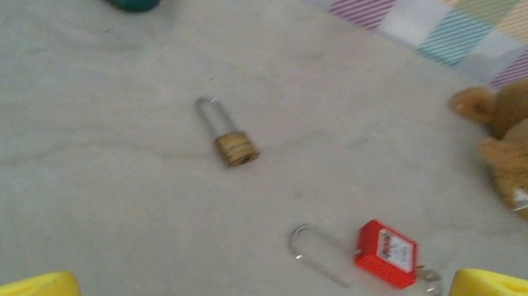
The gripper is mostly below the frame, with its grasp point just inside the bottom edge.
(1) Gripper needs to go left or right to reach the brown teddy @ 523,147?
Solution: right
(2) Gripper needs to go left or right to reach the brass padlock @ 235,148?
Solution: left
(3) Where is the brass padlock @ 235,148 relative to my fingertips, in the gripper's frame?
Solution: left 21 mm; down 57 mm; forward 204 mm
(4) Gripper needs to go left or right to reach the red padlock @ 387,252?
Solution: right
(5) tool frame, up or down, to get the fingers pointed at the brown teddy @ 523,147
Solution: down
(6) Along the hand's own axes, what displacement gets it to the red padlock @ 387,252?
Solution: right 100 mm; down 126 mm; forward 158 mm
